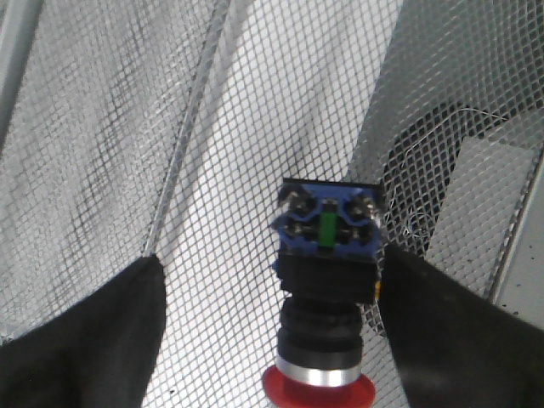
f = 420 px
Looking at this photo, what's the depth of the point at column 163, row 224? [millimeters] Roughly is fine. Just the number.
250
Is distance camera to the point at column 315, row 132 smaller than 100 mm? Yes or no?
no
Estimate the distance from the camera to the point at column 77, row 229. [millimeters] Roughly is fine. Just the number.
244
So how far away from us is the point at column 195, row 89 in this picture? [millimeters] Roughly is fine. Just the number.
245
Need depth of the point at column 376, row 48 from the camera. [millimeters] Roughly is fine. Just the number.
245
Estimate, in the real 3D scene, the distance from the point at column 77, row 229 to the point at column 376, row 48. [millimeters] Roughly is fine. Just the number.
203
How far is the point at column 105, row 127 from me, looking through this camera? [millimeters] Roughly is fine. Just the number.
237
